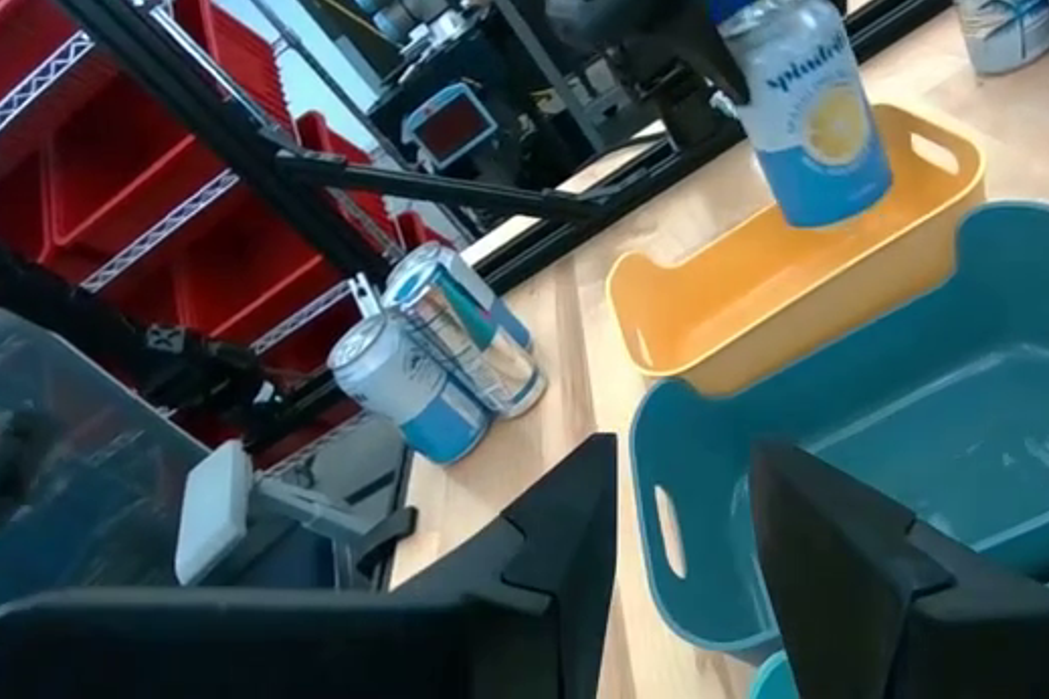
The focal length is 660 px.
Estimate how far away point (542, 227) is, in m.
0.716
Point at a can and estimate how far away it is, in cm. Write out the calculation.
Position in the image: (389, 374)
Opposite edges: (348, 333), (468, 453)
Span in pixels = sqrt((468 - 348)^2 + (453 - 333)^2) = 170 px
Real span: about 12.9 cm
Depth = focal length * real span / span in pixels = 660 * 12.9 / 170 = 50.1 cm
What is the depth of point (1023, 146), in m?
0.416
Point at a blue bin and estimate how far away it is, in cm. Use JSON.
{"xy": [1045, 425], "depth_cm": 28.1}
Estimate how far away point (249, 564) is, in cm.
119.7
